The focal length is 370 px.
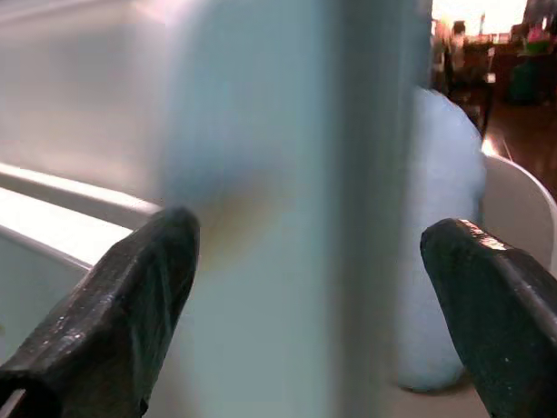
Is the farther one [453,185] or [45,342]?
[453,185]

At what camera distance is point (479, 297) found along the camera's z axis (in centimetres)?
7.5

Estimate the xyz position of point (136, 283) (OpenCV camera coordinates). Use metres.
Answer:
(-0.026, 0.014, 0.066)

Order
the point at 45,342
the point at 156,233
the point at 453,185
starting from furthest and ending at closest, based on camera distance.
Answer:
the point at 453,185
the point at 156,233
the point at 45,342

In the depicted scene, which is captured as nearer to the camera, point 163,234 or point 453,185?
point 163,234

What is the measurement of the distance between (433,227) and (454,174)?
18.32 inches

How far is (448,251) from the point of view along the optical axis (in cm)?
8.8

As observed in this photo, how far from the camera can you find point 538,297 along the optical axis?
6.3 centimetres

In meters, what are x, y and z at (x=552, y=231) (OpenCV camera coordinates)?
(0.394, 0.032, 0.517)

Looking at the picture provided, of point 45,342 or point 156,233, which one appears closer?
point 45,342

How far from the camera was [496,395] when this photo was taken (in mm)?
71

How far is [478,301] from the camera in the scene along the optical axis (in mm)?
75

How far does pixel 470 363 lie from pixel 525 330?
0.02 meters

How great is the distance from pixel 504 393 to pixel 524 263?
0.082 ft

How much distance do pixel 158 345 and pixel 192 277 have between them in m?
0.03

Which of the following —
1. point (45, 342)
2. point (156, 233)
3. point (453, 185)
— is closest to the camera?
point (45, 342)

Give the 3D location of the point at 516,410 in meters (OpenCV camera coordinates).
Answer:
(0.044, 0.037, 0.066)

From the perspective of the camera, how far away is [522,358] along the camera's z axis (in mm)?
63

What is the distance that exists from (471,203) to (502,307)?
49.4cm

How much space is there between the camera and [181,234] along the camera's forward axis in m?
0.09

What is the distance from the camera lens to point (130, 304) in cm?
6.3

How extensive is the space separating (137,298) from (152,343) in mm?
12

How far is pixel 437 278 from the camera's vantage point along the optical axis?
0.09 metres
